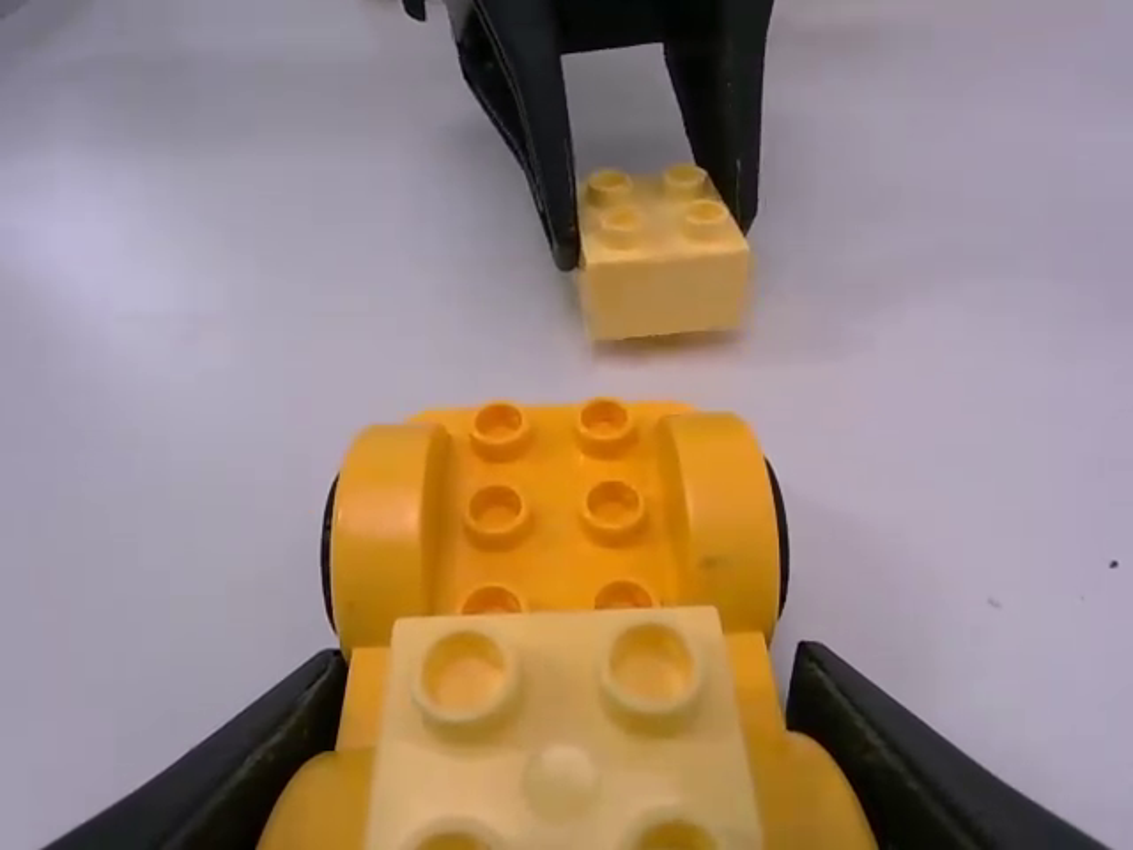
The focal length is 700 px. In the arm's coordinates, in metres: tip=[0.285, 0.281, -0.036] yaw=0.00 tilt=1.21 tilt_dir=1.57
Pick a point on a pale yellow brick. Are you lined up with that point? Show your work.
Pale yellow brick: at (562, 734)
Spot straight below the gripper: (573, 687)
Error right in the picture ≈ -0.001 m
Error up in the picture ≈ -0.017 m
Picture right, in the arm's axes = (cos(yaw), sin(yaw)) = (cos(0.00), sin(0.00)) = (1.000, 0.000)
Picture up, in the arm's axes = (-sin(yaw), cos(yaw)) = (0.000, 1.000)
Move = error right * picture right + error up * picture up = -0.001 * (1.000, 0.000) + (-0.017) * (0.000, 1.000) = (-0.001, -0.017) m
Target = tip + move = (0.285, 0.281) + (-0.001, -0.017) = (0.284, 0.264) m
Distance to move = sqrt((-0.001)^2 + (-0.017)^2) = 0.017 m
Lined up (within 0.02 m)? 0.017 < 0.02, so yes
